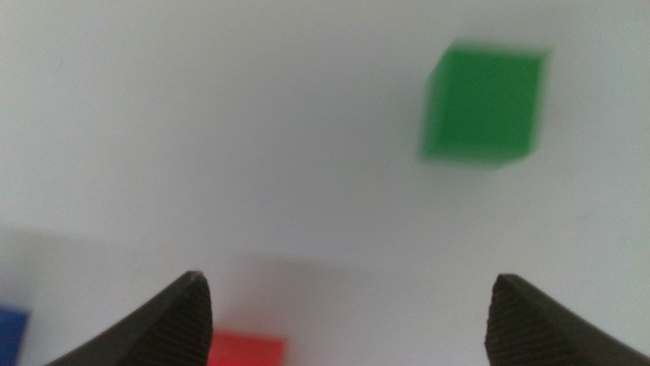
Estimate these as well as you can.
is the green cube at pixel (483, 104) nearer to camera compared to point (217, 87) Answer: yes
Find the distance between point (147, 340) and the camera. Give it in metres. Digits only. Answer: 0.083
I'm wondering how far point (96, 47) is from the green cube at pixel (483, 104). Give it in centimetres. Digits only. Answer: 23.9
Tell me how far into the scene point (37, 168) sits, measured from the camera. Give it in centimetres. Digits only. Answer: 29.4
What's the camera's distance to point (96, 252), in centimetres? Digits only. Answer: 28.9
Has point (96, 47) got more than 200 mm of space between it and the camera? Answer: yes
